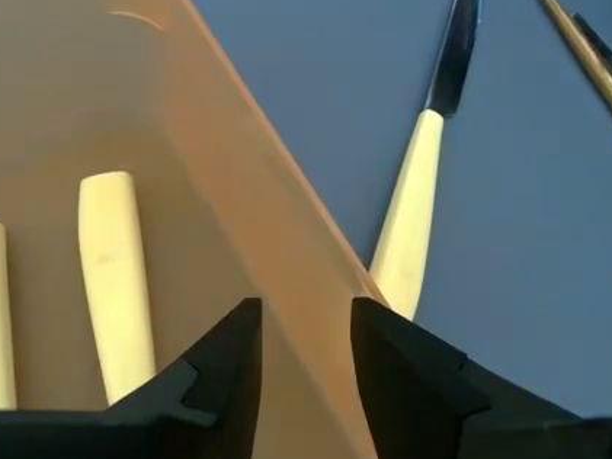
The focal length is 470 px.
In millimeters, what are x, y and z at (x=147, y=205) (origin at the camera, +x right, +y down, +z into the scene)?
(-57, -9, 165)

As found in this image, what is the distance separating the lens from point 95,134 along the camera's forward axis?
0.171 meters

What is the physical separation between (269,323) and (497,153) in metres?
0.129

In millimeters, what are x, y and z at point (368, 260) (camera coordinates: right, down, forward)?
(23, 12, 180)

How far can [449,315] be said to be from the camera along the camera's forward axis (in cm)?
18.4

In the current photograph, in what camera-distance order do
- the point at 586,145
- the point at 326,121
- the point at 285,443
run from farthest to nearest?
the point at 586,145, the point at 326,121, the point at 285,443

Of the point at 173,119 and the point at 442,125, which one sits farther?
the point at 442,125

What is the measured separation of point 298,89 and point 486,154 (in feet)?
0.286

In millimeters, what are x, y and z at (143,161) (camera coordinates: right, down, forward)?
(-61, -25, 171)

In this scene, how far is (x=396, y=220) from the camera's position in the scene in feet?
0.592

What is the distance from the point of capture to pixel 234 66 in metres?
0.196

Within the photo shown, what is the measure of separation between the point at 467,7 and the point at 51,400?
0.247 meters

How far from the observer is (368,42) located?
0.714ft

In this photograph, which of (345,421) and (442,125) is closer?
(345,421)

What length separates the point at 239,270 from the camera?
166mm

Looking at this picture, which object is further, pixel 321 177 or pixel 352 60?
pixel 352 60

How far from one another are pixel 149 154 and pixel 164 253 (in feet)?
0.131

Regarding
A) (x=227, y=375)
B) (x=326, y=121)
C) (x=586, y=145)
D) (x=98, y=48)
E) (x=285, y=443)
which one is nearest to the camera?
(x=227, y=375)

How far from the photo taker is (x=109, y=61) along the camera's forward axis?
0.570 ft

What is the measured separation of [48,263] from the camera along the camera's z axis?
149mm

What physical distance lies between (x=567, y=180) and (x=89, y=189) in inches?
7.90

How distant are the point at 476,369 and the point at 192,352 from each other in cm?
4.4

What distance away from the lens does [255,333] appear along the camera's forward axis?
0.086 m
